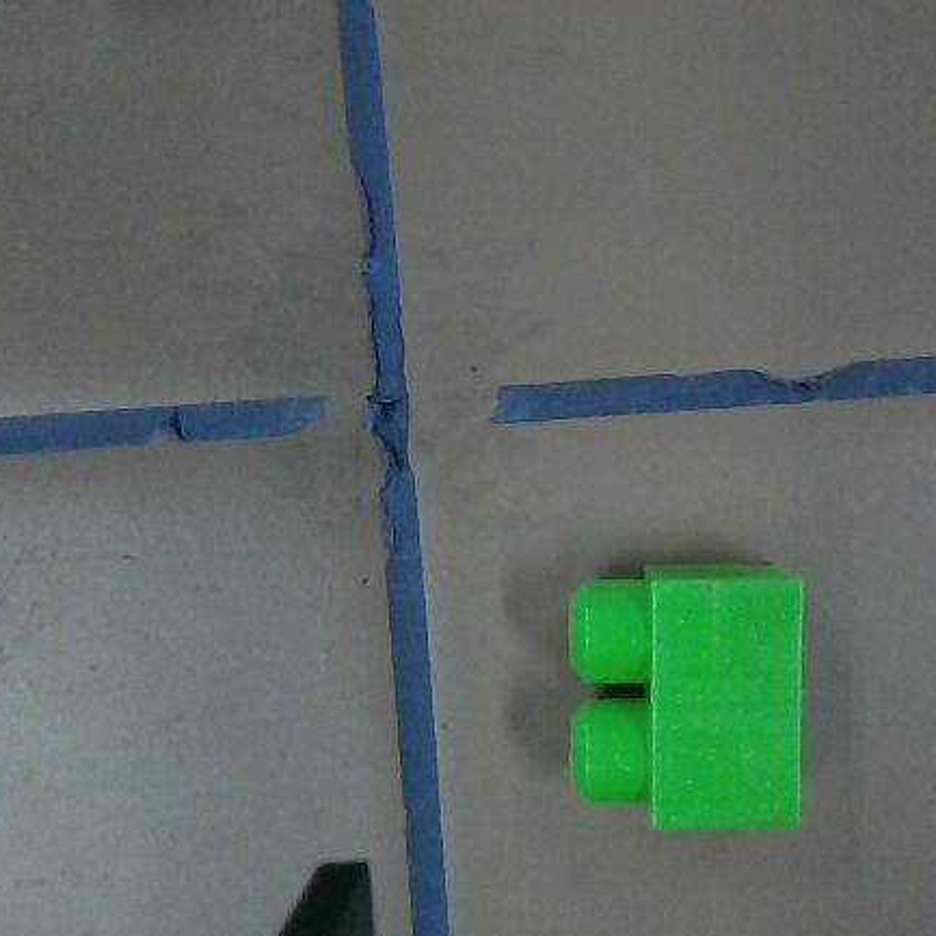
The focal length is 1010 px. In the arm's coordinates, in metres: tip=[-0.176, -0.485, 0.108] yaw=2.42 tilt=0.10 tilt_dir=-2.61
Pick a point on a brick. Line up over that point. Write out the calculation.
Brick: pixel (692, 697)
Where the gripper would land: (637, 746)
Offset right in the picture ≈ 0.014 m
Offset up in the picture ≈ 0.012 m
Picture right, in the arm's axes = (cos(yaw), sin(yaw)) = (cos(2.42), sin(2.42)) = (-0.751, 0.661)
Picture up, in the arm's axes = (-sin(yaw), cos(yaw)) = (-0.661, -0.751)
Move = offset right * picture right + offset up * picture up = 0.014 * (-0.751, 0.661) + 0.012 * (-0.661, -0.751) = (-0.018, 0.000) m
Goal = tip + move = (-0.176, -0.485) + (-0.018, 0.000) = (-0.194, -0.485) m
Distance to move = sqrt((-0.018)^2 + 0.000^2) = 0.018 m
Lined up already (within 0.02 m)? 0.018 < 0.02, so yes
